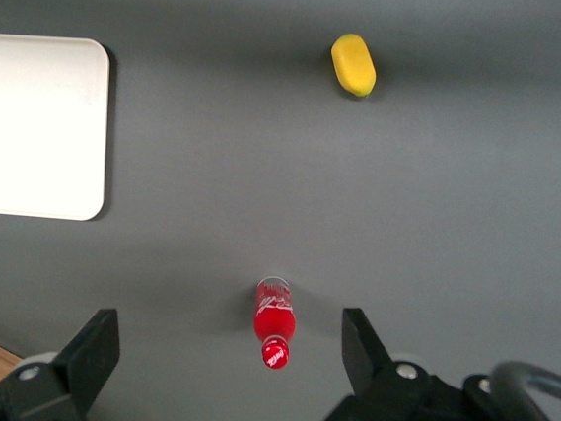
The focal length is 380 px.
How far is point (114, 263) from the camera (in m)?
0.582
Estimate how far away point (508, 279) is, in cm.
56.5
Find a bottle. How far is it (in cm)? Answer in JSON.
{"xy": [275, 321], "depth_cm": 44.0}
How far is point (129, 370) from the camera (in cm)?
59.4
